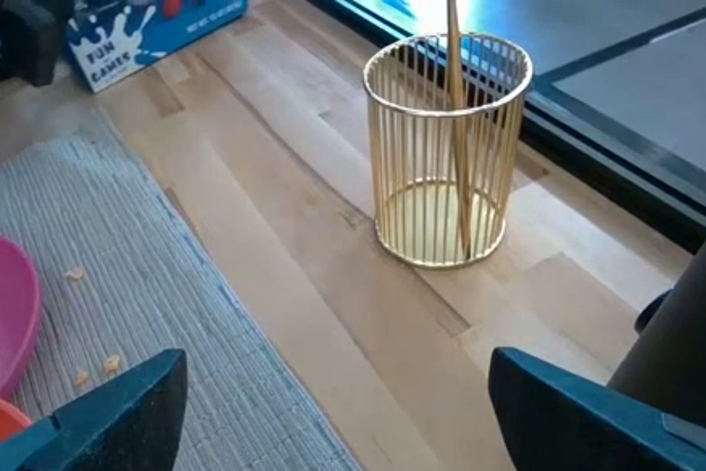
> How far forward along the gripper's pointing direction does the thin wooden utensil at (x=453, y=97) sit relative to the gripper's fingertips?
about 0.198 m
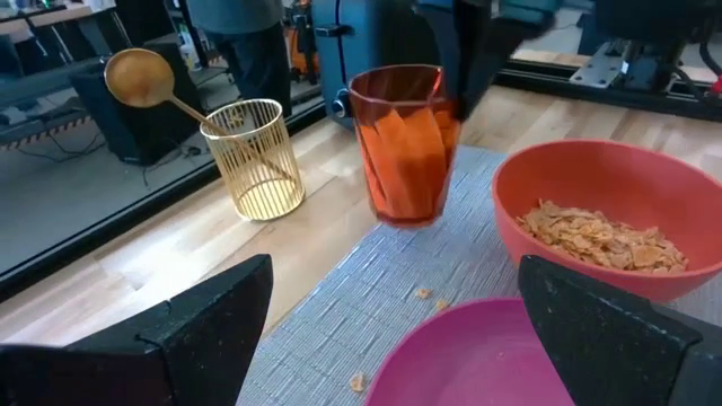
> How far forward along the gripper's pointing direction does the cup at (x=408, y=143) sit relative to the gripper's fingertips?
about 0.161 m
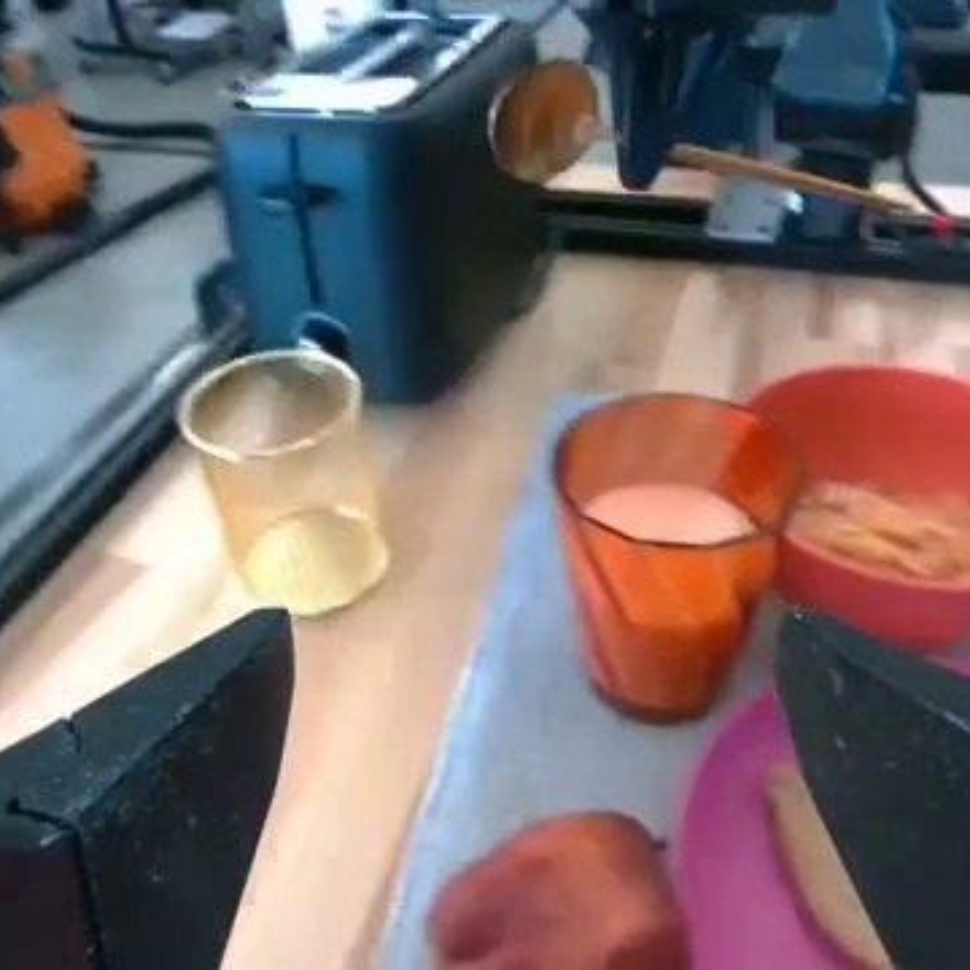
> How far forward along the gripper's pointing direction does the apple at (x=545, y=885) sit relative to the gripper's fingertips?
about 0.105 m
